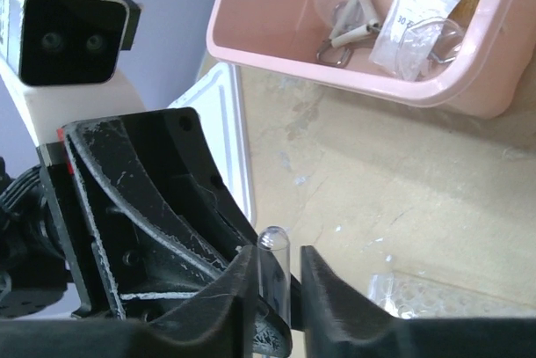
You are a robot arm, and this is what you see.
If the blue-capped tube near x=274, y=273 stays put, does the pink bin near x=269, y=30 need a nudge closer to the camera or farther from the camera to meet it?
closer
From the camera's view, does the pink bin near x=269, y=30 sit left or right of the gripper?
left
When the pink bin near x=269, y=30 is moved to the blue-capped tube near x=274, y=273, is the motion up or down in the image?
down
